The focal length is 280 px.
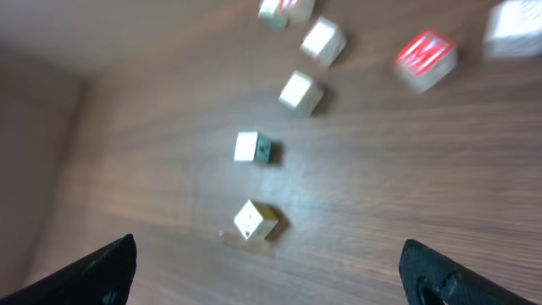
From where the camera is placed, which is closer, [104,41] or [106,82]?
[104,41]

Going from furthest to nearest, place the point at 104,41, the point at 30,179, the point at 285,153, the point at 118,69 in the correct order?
the point at 30,179 > the point at 118,69 > the point at 104,41 > the point at 285,153

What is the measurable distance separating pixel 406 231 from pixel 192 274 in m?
0.27

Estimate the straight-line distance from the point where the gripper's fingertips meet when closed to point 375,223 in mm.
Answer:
179

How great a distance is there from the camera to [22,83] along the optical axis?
0.76 meters

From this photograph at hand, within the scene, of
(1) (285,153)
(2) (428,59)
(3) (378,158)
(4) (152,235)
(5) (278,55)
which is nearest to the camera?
(2) (428,59)

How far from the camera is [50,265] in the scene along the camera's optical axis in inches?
25.77

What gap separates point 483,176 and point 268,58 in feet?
0.91

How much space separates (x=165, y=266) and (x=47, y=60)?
0.74 metres

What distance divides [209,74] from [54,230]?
1.982 feet

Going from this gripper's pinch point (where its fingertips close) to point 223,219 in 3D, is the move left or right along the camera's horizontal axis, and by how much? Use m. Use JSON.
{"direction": "left", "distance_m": 0.057}

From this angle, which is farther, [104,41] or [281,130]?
[104,41]

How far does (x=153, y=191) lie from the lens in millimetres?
467

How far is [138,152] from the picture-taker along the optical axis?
1.739ft

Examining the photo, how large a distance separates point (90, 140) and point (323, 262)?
0.68 m

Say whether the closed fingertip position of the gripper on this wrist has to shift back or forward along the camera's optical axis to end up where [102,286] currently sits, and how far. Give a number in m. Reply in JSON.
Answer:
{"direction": "back", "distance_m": 0.018}

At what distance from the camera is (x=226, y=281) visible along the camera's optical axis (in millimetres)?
327

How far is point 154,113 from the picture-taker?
53.0 centimetres

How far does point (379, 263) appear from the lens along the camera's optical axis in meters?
0.23

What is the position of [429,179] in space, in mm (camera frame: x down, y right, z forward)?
(23, 134, 226)

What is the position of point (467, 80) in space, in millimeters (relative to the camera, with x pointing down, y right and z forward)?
(-59, 166, 227)

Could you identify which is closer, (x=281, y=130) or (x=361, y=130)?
(x=361, y=130)

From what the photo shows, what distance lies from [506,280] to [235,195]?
266 millimetres

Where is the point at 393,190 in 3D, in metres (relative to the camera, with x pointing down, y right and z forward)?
(0.034, 0.110, 0.241)

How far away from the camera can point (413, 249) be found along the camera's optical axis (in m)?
0.09

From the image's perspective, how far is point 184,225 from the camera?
39.7cm

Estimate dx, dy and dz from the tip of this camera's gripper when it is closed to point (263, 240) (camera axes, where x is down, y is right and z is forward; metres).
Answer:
(0.065, -0.005, 0.214)
